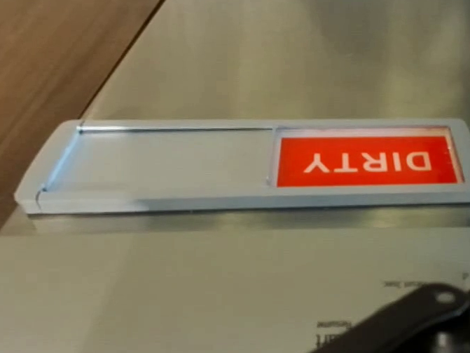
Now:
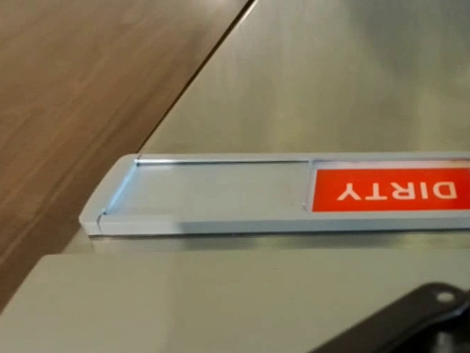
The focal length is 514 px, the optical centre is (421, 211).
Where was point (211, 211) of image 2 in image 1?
[166, 186]
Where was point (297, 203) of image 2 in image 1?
[260, 176]
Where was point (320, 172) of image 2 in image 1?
[285, 141]
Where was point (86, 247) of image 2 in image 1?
[25, 227]
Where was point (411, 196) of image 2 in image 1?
[383, 168]
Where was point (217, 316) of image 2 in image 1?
[175, 306]
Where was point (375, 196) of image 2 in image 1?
[344, 168]
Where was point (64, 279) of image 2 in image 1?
[0, 265]
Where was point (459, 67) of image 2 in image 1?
[433, 21]
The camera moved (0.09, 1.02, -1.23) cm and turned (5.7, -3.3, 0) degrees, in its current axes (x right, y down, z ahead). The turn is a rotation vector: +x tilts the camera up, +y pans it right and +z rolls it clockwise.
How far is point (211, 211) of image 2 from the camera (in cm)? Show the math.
In image 1: (166, 186)
Lens distortion: small
Without the rotation = (166, 186) rotated by (-5.7, 3.3, 0) degrees = (202, 237)
Shift in y = 237 - 211 = 26 px
Pixels from centre = 237 - 211 = 26 px
Depth = (focal length * move down - pixels from centre * move ahead) / shift = (514 * 1.02 - 26 * (-1.23)) / 26 = (524.28 - (-31.98)) / 26 = 556.26 / 26 = 21.4 cm
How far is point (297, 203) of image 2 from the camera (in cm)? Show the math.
In image 1: (260, 176)
Lens distortion: small
Without the rotation = (260, 176) rotated by (-5.7, 3.3, 0) degrees = (292, 227)
Shift in y = 227 - 203 = 24 px
Pixels from centre = 227 - 211 = 16 px
Depth = (focal length * move down - pixels from centre * move ahead) / shift = (514 * 1.02 - 16 * (-1.23)) / 24 = (524.28 - (-19.68)) / 24 = 543.96 / 24 = 22.7 cm
